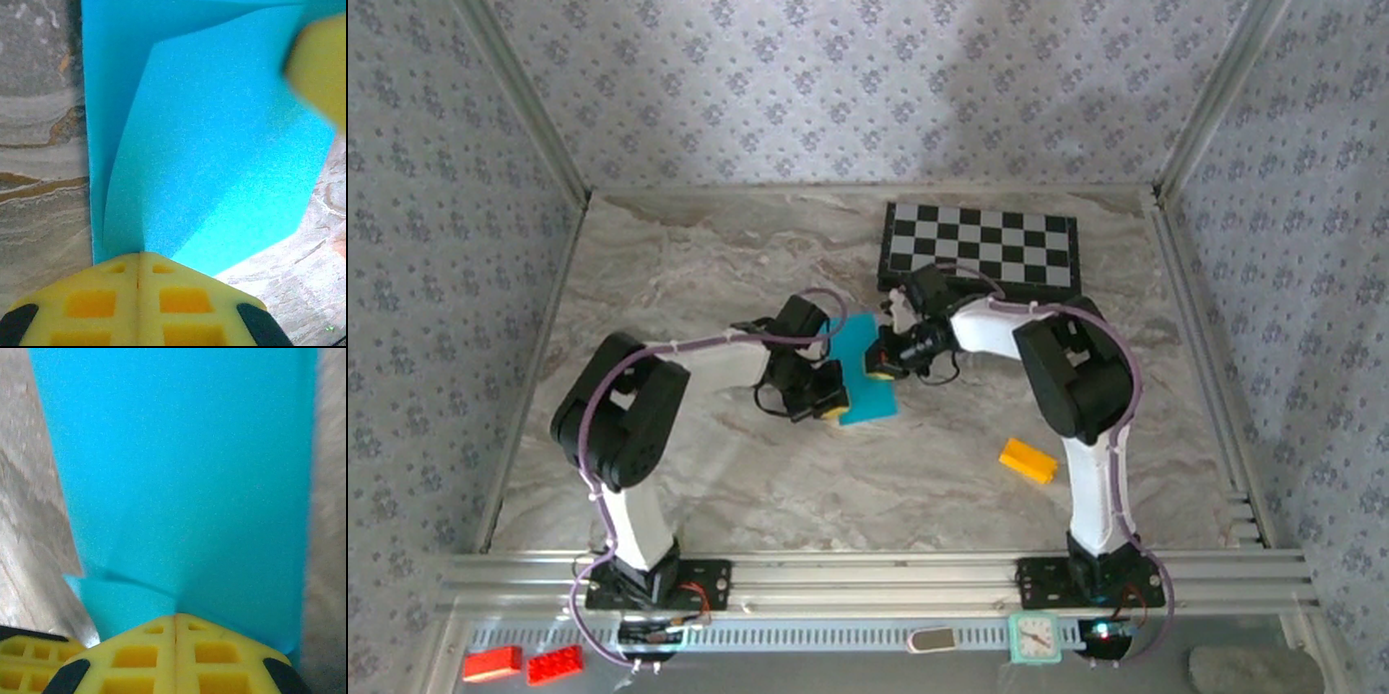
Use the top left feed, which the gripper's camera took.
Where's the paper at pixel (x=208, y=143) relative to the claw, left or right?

Right, I think.

